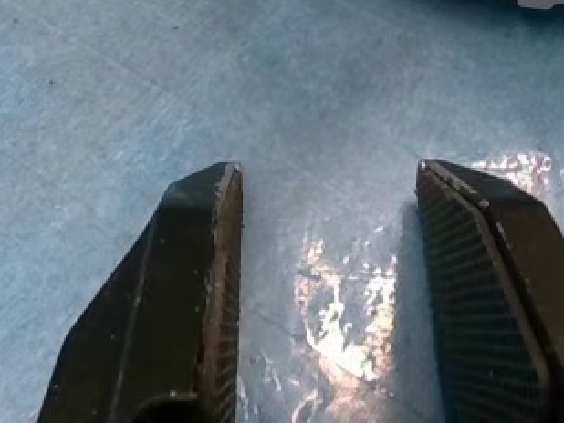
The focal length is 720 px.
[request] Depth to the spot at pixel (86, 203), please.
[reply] I'd estimate 10.5 cm.
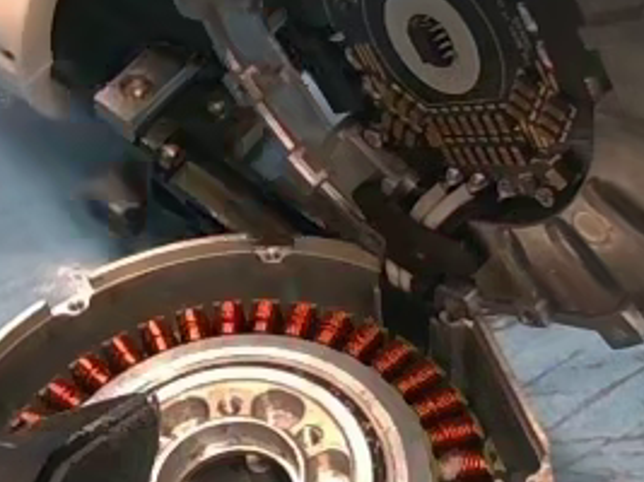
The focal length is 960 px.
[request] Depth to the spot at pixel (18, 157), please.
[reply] I'd estimate 24.4 cm.
